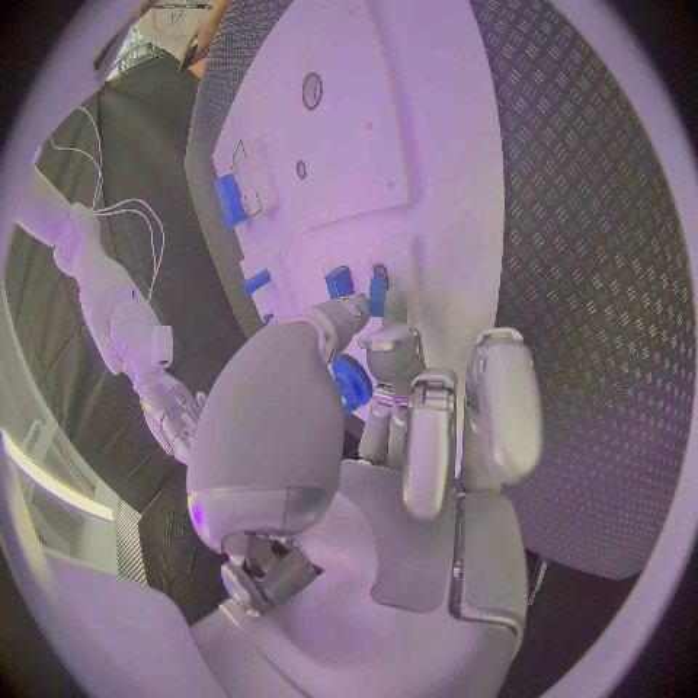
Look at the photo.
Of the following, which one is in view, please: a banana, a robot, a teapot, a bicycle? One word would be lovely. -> Robot
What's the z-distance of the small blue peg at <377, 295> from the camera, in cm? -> 13.0
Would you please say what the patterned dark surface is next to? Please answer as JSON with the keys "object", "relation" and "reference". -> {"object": "patterned dark surface", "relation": "next to", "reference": "pale board"}
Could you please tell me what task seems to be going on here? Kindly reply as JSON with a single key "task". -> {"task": "handling small blue parts on a pale board"}
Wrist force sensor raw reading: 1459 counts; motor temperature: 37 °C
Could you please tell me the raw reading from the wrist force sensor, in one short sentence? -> The wrist force sensor's raw reading is 1459 counts.
